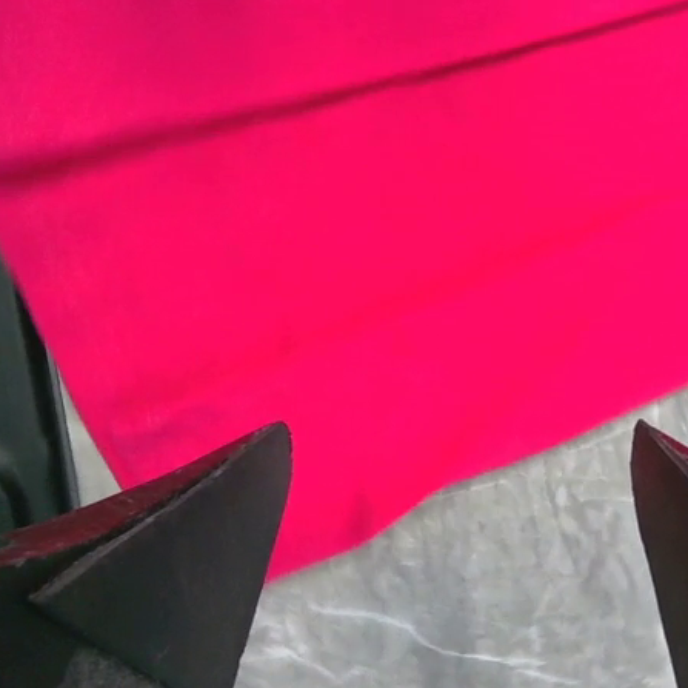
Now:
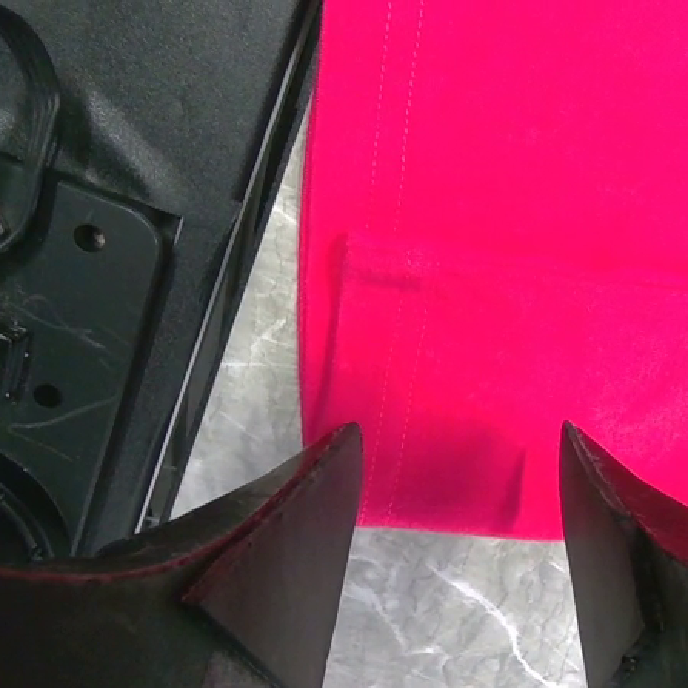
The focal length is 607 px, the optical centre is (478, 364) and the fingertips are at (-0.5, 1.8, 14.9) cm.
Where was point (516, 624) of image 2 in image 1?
[408, 620]
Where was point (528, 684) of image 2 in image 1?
[451, 663]
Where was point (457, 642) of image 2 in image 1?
[372, 656]
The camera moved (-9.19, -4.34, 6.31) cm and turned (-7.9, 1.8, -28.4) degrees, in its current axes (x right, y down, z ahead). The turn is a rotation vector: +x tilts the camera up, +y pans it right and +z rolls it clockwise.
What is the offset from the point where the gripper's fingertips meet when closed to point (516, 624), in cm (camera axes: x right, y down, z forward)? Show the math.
Same point in image 1: (408, 620)
Lens distortion: small
Corrected for the turn = (408, 620) rotated by (7.9, -1.8, 28.4) degrees = (303, 466)
Disparity in x = 303 - 516 = -213 px
Pixels from centre = 303 - 478 = -175 px
Depth = (focal length * move right - pixels from centre * move ahead) / disparity = (607 * (-9.19) - (-175) * 6.31) / (-213) = (-5578.33 - (-1104.25)) / (-213) = -4474.08 / (-213) = 21.0 cm
Right of the camera = (x - centre x) * depth / focal length = (516 - 478) * 21.0 / 607 = 1.3 cm
Down from the camera = (y - centre y) * depth / focal length = (624 - 364) * 21.0 / 607 = 9.0 cm
From the fingertips = (right, down, depth) - fingertips = (1.3, 9.0, 21.0) - (-0.5, 1.8, 14.9) = (1.8, 7.2, 6.1) cm
If I closed now, would that point be between the fingertips? no
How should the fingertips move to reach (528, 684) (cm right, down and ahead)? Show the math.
Same point in image 1: (451, 663)
Lens distortion: small
Corrected for the turn = (451, 663) rotated by (7.9, -1.8, 28.4) degrees = (322, 519)
Disparity in x = 322 - 528 = -206 px
Pixels from centre = 322 - 478 = -156 px
Depth = (focal length * move right - pixels from centre * move ahead) / disparity = (607 * (-9.19) - (-156) * 6.31) / (-206) = (-5578.33 - (-984.36)) / (-206) = -4593.97 / (-206) = 22.3 cm
Right of the camera = (x - centre x) * depth / focal length = (528 - 478) * 22.3 / 607 = 1.8 cm
Down from the camera = (y - centre y) * depth / focal length = (684 - 364) * 22.3 / 607 = 11.8 cm
From the fingertips = (right, down, depth) - fingertips = (1.8, 11.8, 22.3) - (-0.5, 1.8, 14.9) = (2.3, 10.0, 7.4) cm
If I closed now, would that point be between the fingertips? no
